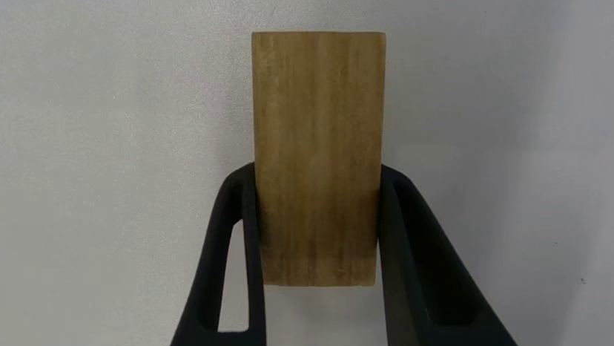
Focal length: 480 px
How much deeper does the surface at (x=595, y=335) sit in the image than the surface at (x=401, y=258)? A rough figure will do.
5 centimetres
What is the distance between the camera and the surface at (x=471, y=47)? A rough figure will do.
12 centimetres
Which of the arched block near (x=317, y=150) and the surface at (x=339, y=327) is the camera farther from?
the surface at (x=339, y=327)
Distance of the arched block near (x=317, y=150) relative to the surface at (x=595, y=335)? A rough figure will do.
10 centimetres
